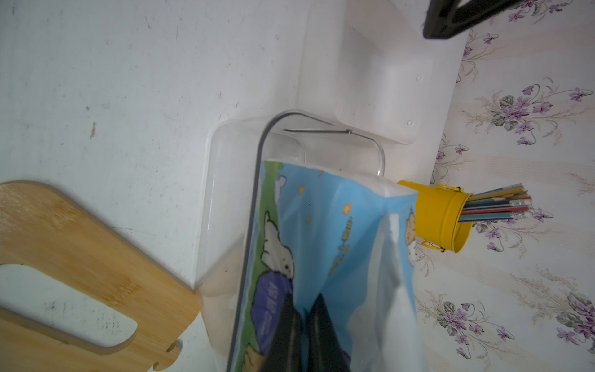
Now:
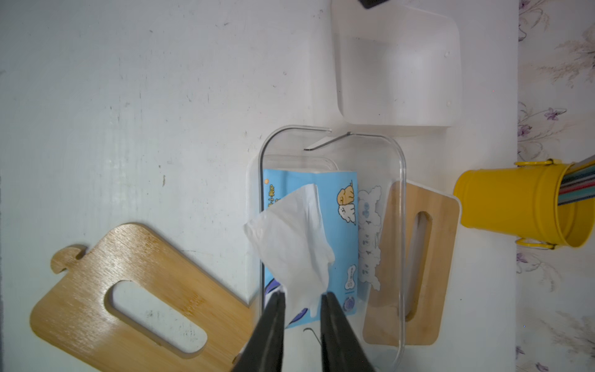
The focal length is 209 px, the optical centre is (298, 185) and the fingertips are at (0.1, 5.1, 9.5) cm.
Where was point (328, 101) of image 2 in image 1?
[325, 89]
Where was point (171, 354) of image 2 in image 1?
[83, 352]
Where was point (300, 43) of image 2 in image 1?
[299, 11]
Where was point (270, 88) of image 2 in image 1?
[257, 49]
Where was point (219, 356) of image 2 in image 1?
[152, 347]
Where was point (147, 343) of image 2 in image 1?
[47, 343]
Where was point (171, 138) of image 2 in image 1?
[113, 73]
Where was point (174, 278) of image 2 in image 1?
[99, 261]
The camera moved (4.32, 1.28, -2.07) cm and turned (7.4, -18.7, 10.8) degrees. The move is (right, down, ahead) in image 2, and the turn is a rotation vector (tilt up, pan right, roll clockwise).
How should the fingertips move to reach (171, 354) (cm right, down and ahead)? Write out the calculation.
Same point in image 1: (83, 352)
Lens distortion: small
Corrected for the turn = (83, 352) rotated by (-7.4, 18.7, -10.8) degrees = (206, 386)
Parallax in x = 206 - 171 = 35 px
Pixels from centre = 206 - 298 = -92 px
Depth = (focal length * move right - pixels from centre * move ahead) / parallax = (209 * 4.32 - (-92) * (-2.07)) / 35 = (902.88 - 190.44) / 35 = 712.44 / 35 = 20.4 cm
Right of the camera: about -12.5 cm
Down from the camera: about 15.5 cm
Offset = (right, down, depth) - fingertips = (-12.5, 15.5, 20.4) - (0.1, 5.1, 9.5) = (-12.6, 10.4, 10.9) cm
Between the fingers? no
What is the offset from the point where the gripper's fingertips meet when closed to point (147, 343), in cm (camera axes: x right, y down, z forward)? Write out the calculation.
Same point in image 1: (47, 343)
Lens distortion: small
Corrected for the turn = (47, 343) rotated by (-7.4, 18.7, -10.8) degrees = (181, 374)
Parallax in x = 181 - 147 = 34 px
Pixels from centre = 181 - 298 = -117 px
Depth = (focal length * move right - pixels from centre * move ahead) / parallax = (209 * 4.32 - (-117) * (-2.07)) / 34 = (902.88 - 242.19) / 34 = 660.69 / 34 = 19.4 cm
Right of the camera: about -14.1 cm
Down from the camera: about 13.8 cm
Offset = (right, down, depth) - fingertips = (-14.1, 13.8, 19.4) - (0.1, 5.1, 9.5) = (-14.2, 8.7, 9.9) cm
Between the fingers? no
